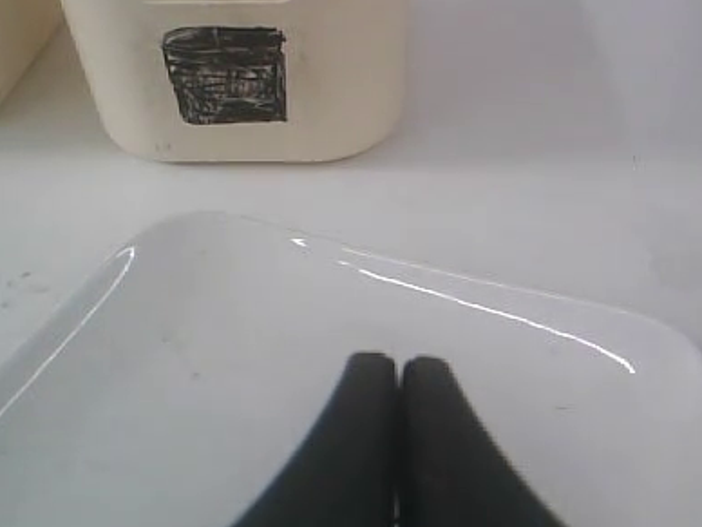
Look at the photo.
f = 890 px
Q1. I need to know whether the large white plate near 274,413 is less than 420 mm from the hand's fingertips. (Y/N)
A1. Y

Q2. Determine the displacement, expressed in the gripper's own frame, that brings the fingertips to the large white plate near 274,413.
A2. left 43 mm, down 123 mm, forward 176 mm

